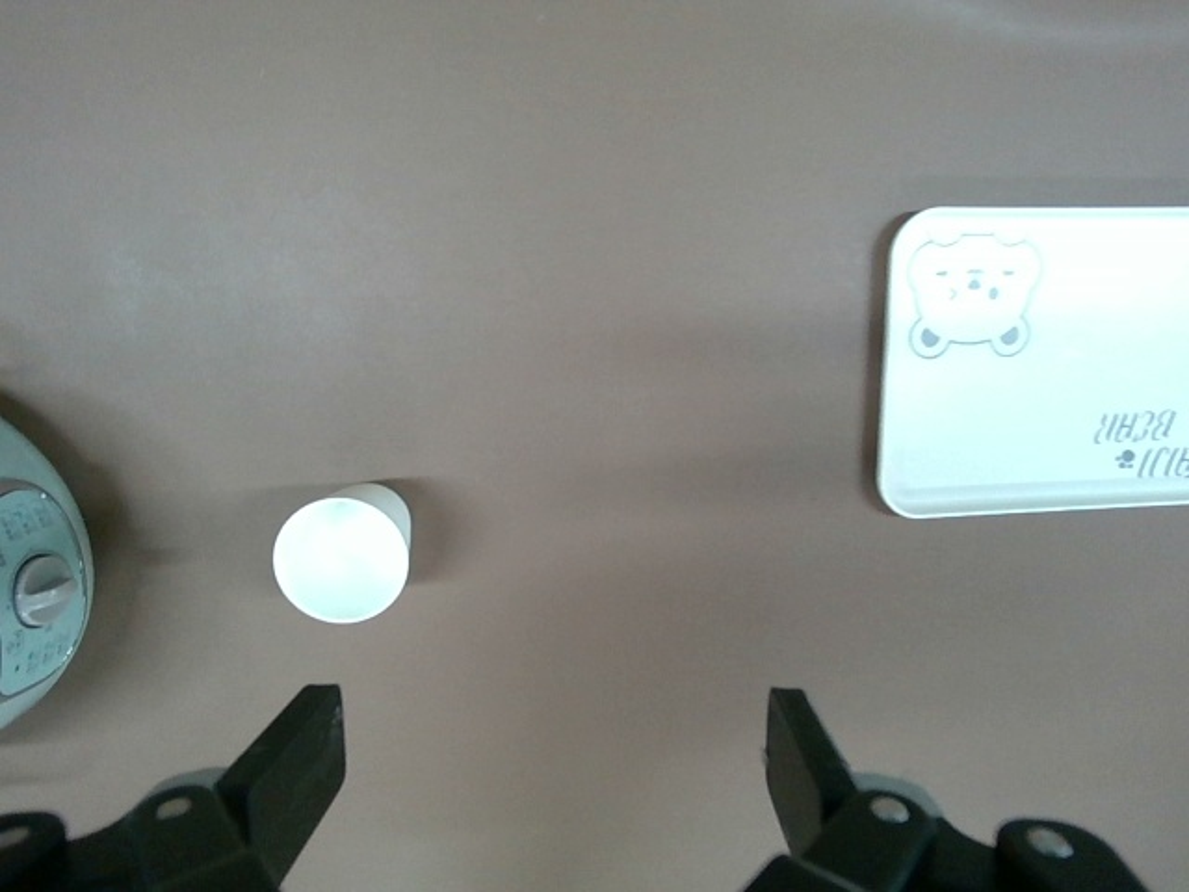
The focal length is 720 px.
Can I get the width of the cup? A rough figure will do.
Around 8 cm
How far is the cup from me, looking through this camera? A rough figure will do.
Around 42 cm
